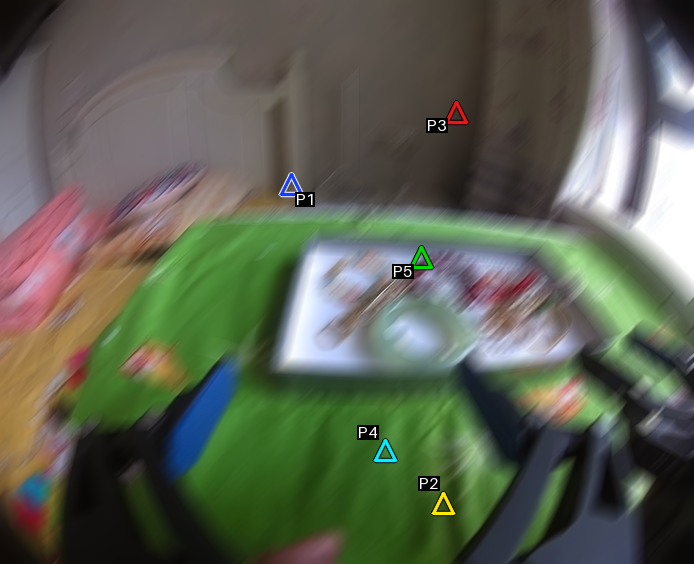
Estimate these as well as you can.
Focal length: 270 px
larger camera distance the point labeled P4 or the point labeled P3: the point labeled P3
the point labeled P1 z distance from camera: 96.1 cm
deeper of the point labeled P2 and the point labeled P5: the point labeled P5
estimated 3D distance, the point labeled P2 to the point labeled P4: 4.8 cm
